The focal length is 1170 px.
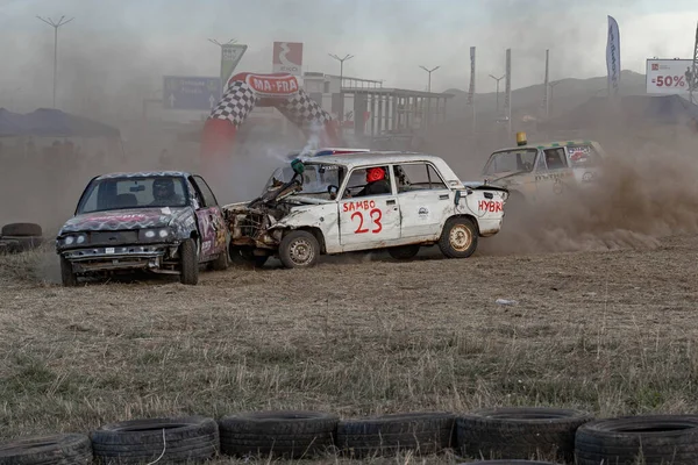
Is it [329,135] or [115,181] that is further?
[329,135]

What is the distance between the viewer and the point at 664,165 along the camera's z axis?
2088 cm

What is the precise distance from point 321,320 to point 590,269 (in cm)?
531

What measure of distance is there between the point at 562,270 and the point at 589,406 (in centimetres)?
771

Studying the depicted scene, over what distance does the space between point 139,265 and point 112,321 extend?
2.78 m

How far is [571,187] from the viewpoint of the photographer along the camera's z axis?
786 inches

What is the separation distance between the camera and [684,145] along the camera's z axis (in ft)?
103

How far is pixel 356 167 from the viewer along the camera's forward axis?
52.2 feet

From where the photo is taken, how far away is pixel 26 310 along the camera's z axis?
38.0ft

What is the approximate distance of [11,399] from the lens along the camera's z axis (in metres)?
7.63

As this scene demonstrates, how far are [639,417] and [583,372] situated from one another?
6.22 ft

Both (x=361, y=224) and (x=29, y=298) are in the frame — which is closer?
(x=29, y=298)

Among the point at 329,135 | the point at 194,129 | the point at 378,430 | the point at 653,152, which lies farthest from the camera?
the point at 194,129

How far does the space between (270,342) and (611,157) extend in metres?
12.8

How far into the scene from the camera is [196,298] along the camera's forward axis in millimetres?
12641

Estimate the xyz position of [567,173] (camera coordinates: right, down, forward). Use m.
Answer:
(3.77, -1.02, 20.25)

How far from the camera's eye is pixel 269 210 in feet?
50.9

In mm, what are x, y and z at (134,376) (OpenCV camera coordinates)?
(-1496, 1001, 8156)

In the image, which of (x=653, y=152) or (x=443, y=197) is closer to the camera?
(x=443, y=197)

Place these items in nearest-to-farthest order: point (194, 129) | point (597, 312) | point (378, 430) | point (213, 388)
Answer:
point (378, 430)
point (213, 388)
point (597, 312)
point (194, 129)

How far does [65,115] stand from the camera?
37969 mm

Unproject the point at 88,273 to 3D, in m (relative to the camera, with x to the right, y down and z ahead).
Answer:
(-3.06, 0.49, 13.78)

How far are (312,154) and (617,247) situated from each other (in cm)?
667
